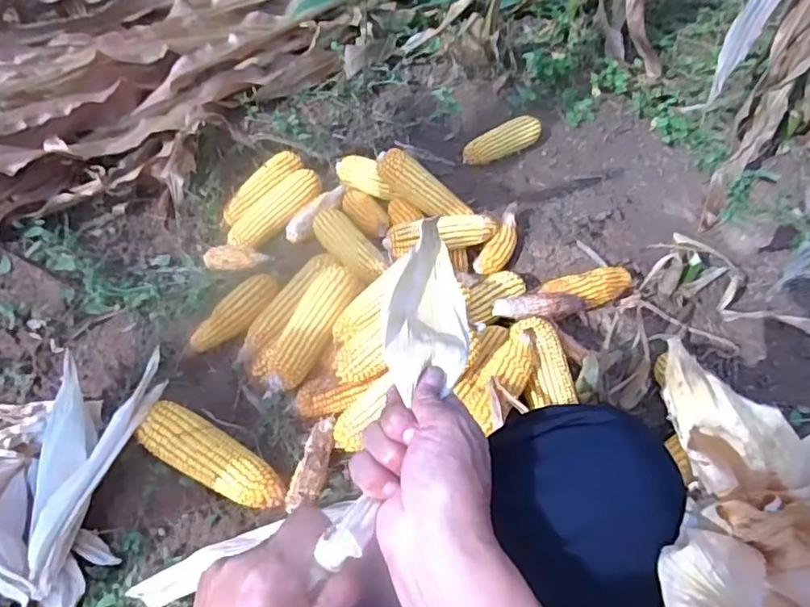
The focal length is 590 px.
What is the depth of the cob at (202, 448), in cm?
71.4
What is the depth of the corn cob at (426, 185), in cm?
99.9
